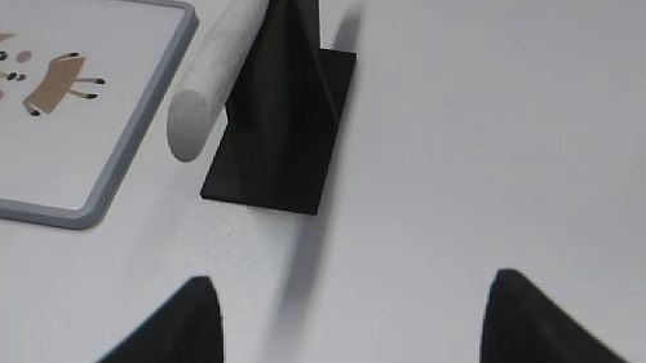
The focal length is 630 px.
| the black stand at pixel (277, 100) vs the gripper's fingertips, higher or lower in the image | Higher. |
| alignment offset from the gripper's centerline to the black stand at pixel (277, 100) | Left 0.04 m, down 0.03 m. |
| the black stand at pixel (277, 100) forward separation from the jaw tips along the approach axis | 0.27 m. |
